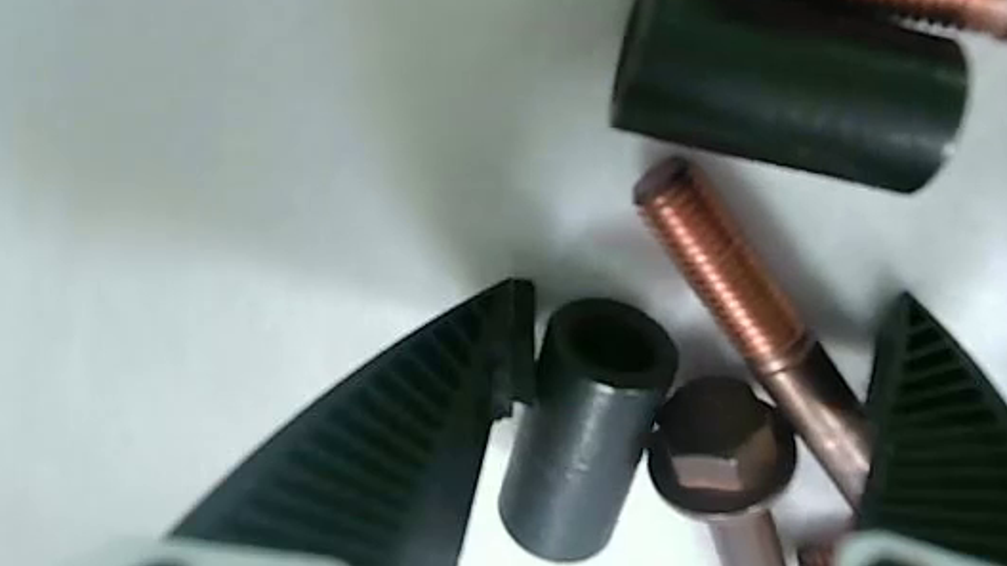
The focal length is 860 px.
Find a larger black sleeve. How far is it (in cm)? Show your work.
Position in the image: (792, 82)
Opposite edges: (624, 44), (961, 117)
Span in pixels = √((961 − 624)² + (117 − 44)²) = 345 px
Real span ≈ 3.9 cm
Depth = focal length × real span / span in pixels = 860 × 3.9 / 345 = 9.7 cm
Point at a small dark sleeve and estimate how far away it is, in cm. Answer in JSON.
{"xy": [592, 427], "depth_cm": 12.2}
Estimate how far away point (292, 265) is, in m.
0.14
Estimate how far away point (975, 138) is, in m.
0.11
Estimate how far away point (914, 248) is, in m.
0.12
